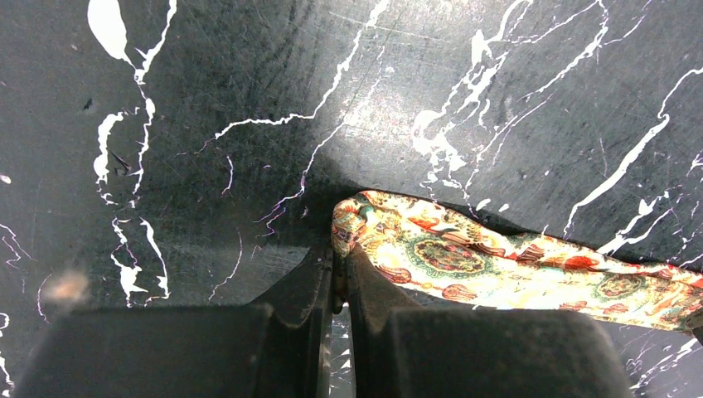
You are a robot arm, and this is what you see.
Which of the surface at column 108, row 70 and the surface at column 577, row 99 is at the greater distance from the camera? the surface at column 577, row 99
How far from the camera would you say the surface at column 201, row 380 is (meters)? 0.029 meters
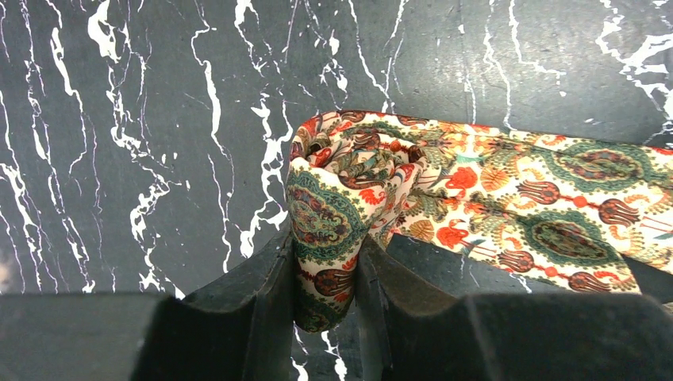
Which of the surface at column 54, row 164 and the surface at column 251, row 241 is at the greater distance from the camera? the surface at column 54, row 164
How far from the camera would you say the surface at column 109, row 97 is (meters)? 0.266 meters
